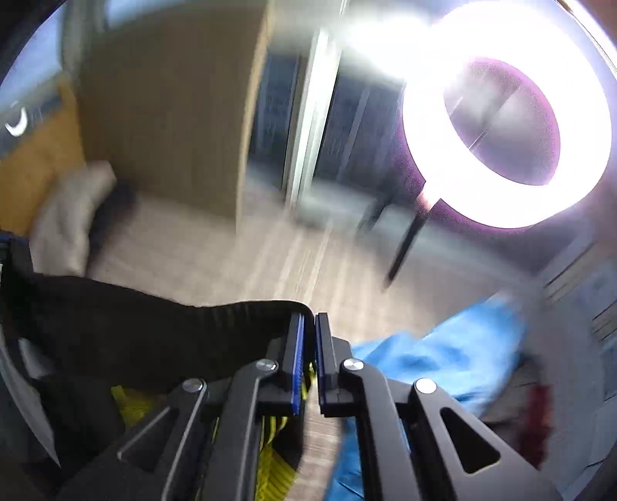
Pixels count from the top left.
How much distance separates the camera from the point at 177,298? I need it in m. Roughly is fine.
Estimated at 0.35 m.
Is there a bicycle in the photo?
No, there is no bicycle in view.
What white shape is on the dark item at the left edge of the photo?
A crescent shape
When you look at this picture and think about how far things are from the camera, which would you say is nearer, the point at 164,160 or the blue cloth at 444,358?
The blue cloth at 444,358 sits closer.
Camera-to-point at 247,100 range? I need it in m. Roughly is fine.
Somewhere near 0.29 m.
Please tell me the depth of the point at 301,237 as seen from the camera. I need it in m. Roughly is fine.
Roughly 0.47 m from the viewpoint.
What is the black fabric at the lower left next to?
The black fabric is next to the dark gripper.
